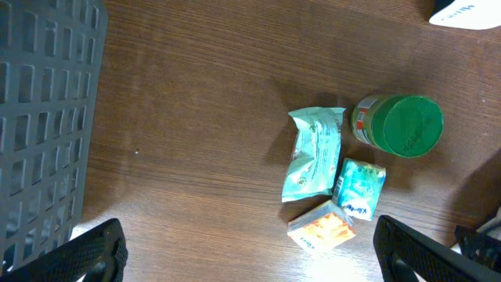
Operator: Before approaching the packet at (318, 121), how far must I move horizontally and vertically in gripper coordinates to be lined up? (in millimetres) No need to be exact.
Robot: right by 80, down by 38
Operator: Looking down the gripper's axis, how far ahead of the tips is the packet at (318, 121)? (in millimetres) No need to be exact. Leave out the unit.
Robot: 209
